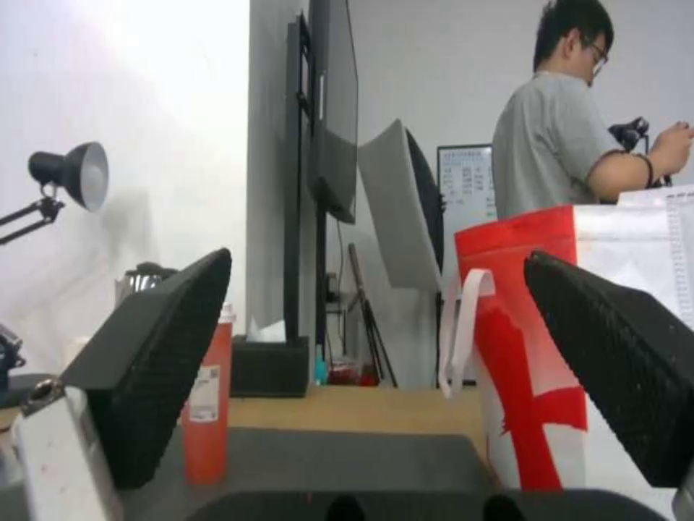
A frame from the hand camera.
<question>The surface at 281,363 — depth? I need it in centimeters.</question>
<answer>84.0</answer>
<question>Which is the more distant of the surface at 396,235 and the surface at 357,421?</question>
<answer>surface at 396,235</answer>
<question>I need the actual distance from the surface at 233,369 to the surface at 396,235, not the on-screen one. I need it in centimeters.</question>
<answer>139.7</answer>
<question>Report the depth value at the surface at 77,200. I need it in centimeters.</question>
<answer>78.7</answer>
<question>Give the depth of the surface at 318,414 relative to the camera. I need it in centimeters.</question>
<answer>75.0</answer>
<question>The surface at 233,369 nearer to the lens than the surface at 125,88?</question>
<answer>Yes</answer>
